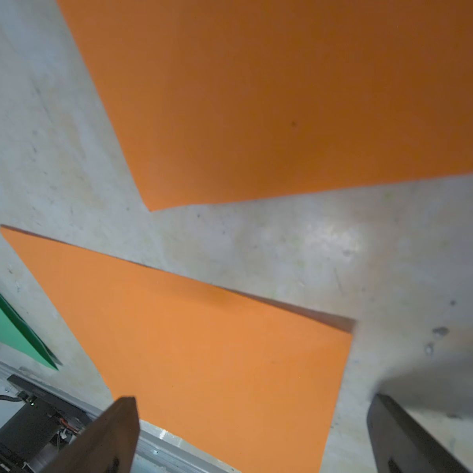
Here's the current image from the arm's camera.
(1) The orange paper seen at 230,368 sideways from the fingers: how far, in m?
Solution: 0.013 meters left
(2) Say how far the tool tip is from the top orange sheet seen at 269,97. I need it in m.
Solution: ~0.089 meters
(3) how far do I still have to push forward to be even with the orange paper seen at 230,368
I need it in m.
Solution: ~0.027 meters
